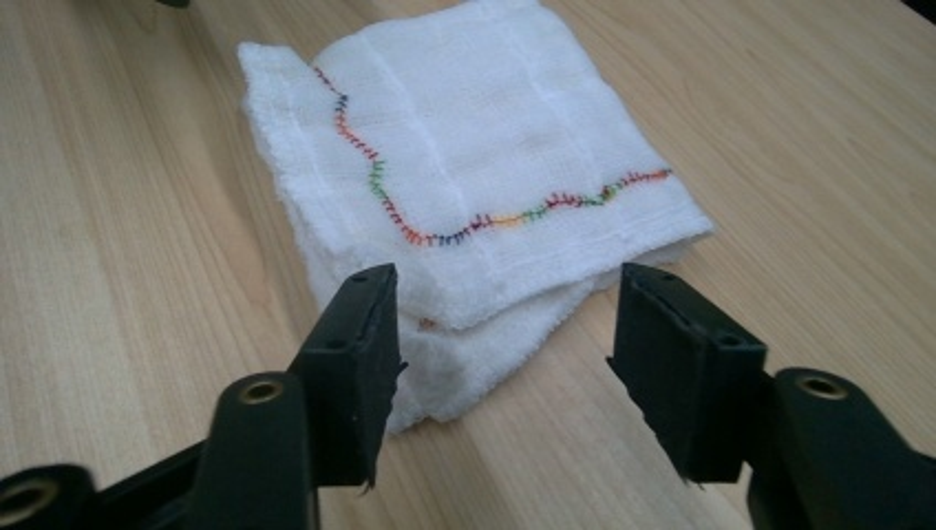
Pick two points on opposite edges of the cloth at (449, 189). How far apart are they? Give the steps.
Physical size ≈ 13.2 cm
Edge pixels: (338, 39), (553, 331)
Apparent size = √((553 − 338)² + (331 − 39)²) = 363 px
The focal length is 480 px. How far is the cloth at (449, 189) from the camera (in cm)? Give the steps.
Distance from the camera = focal length × physical size / apparent size = 480 × 13.2 / 363 = 17.5 cm
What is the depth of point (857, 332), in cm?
18.9
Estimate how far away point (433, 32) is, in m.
0.181
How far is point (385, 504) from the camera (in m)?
0.130
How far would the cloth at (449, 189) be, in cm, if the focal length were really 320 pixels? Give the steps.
Distance from the camera = focal length × physical size / apparent size = 320 × 13.2 / 363 = 11.6 cm
